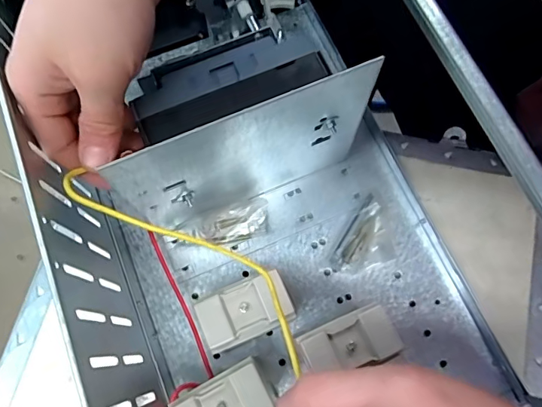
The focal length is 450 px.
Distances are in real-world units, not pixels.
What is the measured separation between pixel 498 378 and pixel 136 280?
29.7cm

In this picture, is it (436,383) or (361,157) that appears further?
(361,157)

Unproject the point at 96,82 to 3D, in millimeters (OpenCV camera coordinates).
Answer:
(-90, -62, 235)

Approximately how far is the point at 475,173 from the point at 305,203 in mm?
159

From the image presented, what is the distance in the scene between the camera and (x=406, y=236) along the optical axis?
386mm

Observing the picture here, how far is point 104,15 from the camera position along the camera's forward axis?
219 mm

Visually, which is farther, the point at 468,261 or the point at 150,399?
the point at 468,261

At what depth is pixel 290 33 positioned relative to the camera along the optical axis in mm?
452

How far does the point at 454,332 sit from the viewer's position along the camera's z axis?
1.193 feet

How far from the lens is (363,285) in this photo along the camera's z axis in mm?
374

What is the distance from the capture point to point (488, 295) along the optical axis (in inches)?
14.68

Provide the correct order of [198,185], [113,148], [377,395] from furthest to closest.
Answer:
[198,185]
[113,148]
[377,395]

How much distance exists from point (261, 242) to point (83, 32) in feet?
0.706

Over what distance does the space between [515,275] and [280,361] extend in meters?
0.209

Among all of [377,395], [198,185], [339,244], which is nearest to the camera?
[377,395]

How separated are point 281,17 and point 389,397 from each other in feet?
1.259

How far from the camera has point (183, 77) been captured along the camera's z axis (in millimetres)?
303

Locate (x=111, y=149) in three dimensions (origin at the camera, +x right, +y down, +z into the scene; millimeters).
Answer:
(-95, -32, 270)

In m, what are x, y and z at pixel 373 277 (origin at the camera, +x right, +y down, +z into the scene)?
(0.085, 0.061, 0.376)

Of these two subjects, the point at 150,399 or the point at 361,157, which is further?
the point at 361,157

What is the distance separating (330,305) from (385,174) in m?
0.127

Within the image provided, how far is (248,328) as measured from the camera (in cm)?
29.2

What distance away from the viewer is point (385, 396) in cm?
17.0
